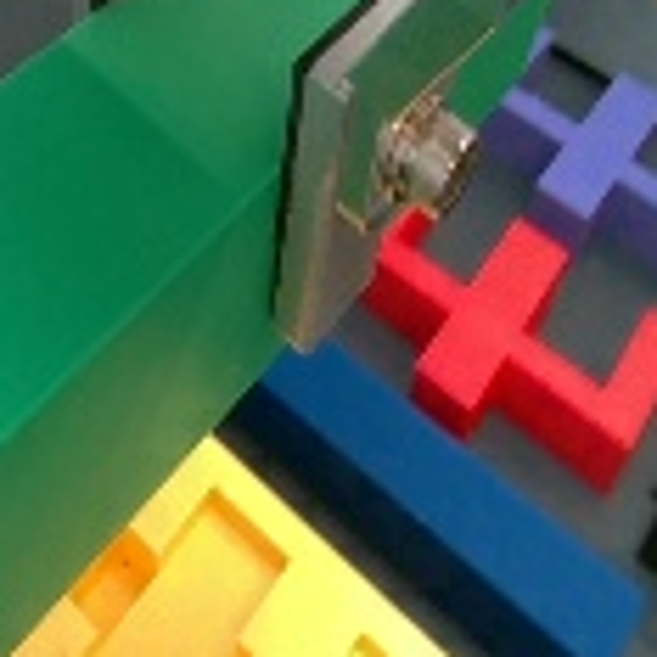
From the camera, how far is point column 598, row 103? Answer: Approx. 59.9 cm.
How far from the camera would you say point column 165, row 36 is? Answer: Approx. 12.9 cm.
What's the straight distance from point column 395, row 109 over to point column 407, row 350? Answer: Approx. 37.1 cm.
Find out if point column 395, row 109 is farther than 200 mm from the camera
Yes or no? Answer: No.
